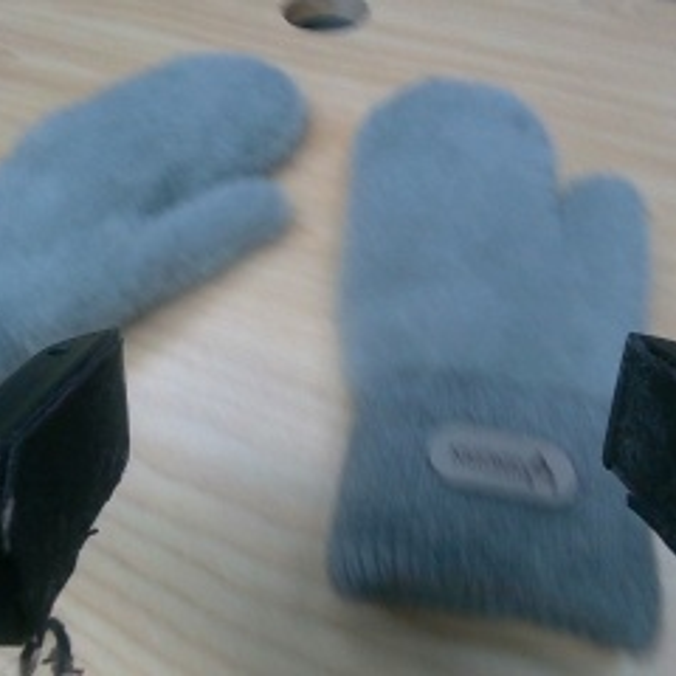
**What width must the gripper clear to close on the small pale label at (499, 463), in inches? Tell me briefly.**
The small pale label at (499, 463) is roughly 0.6 in across.

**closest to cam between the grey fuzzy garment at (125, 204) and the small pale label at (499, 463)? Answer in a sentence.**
Out of the grey fuzzy garment at (125, 204) and the small pale label at (499, 463), closest to the camera is the small pale label.

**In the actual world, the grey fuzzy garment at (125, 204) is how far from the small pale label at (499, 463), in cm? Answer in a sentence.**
The direct distance between the grey fuzzy garment at (125, 204) and the small pale label at (499, 463) works out to 15.6 cm.

